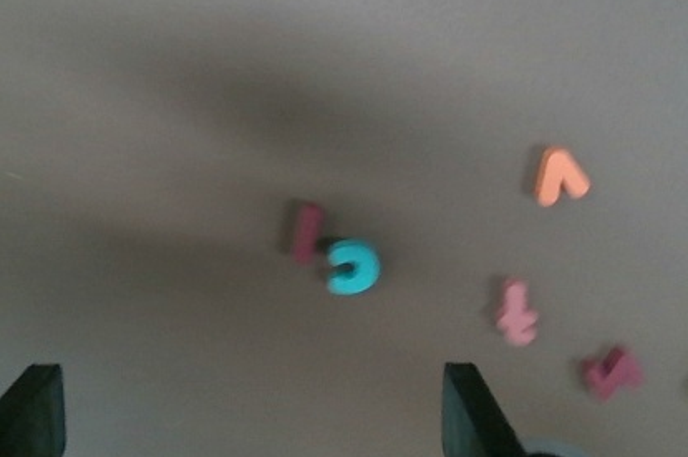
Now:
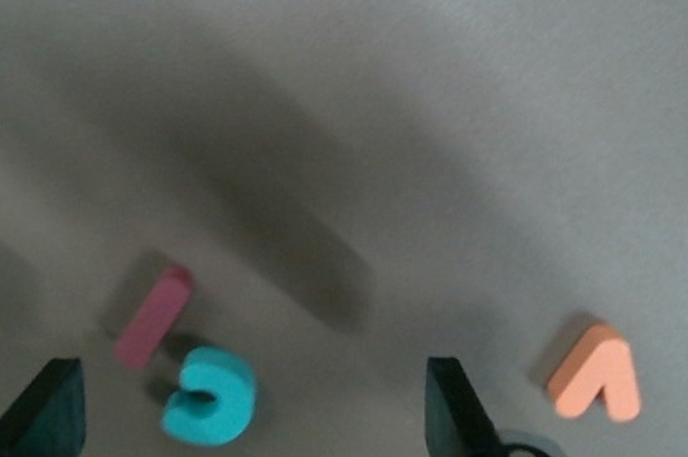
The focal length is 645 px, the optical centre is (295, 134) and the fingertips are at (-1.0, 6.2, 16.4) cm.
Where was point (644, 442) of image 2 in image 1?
[597, 205]
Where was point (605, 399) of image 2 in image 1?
[566, 186]
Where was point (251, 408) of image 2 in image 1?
[378, 266]
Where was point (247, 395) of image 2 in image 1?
[370, 256]
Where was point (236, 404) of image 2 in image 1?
[369, 266]
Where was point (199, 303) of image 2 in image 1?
[328, 217]
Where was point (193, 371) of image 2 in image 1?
[337, 254]
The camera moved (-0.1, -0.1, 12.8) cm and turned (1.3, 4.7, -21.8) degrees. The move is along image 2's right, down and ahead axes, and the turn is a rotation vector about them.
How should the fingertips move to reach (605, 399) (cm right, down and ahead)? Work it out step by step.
Same point in image 1: (566, 186)
Lens distortion: small
With the camera's turn undone = (566, 186) rotated by (-1.3, -4.7, 21.8) degrees = (468, 284)
Disparity in x = 468 - 605 = -137 px
Pixels from centre = 468 - 295 = 173 px
Depth = (focal length * move right - pixels from centre * move ahead) / disparity = (645 * (-0.1) - 173 * 12.8) / (-137) = (-64.5 - 2214.4) / (-137) = -2278.9 / (-137) = 16.6 cm
Right of the camera = (x - centre x) * depth / focal length = (605 - 295) * 16.6 / 645 = 8.0 cm
Down from the camera = (y - centre y) * depth / focal length = (399 - 134) * 16.6 / 645 = 6.8 cm
From the fingertips = (right, down, depth) - fingertips = (8.0, 6.8, 16.6) - (-1.0, 6.2, 16.4) = (9.0, 0.6, 0.2) cm
Between the fingers? no
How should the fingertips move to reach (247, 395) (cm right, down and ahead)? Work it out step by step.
Same point in image 1: (370, 256)
Lens distortion: small
With the camera's turn undone = (370, 256) rotated by (-1.3, -4.7, 21.8) degrees = (265, 280)
Disparity in y = 280 - 395 = -115 px
Pixels from centre = 280 - 134 = 146 px
Depth = (focal length * move down - pixels from centre * move ahead) / disparity = (645 * (-0.1) - 146 * 12.8) / (-115) = (-64.5 - 1868.8) / (-115) = -1933.3 / (-115) = 16.8 cm
Right of the camera = (x - centre x) * depth / focal length = (247 - 295) * 16.8 / 645 = -1.3 cm
Down from the camera = (y - centre y) * depth / focal length = (395 - 134) * 16.8 / 645 = 6.8 cm
From the fingertips = (right, down, depth) - fingertips = (-1.3, 6.8, 16.8) - (-1.0, 6.2, 16.4) = (-0.3, 0.6, 0.4) cm
Between the fingers? yes
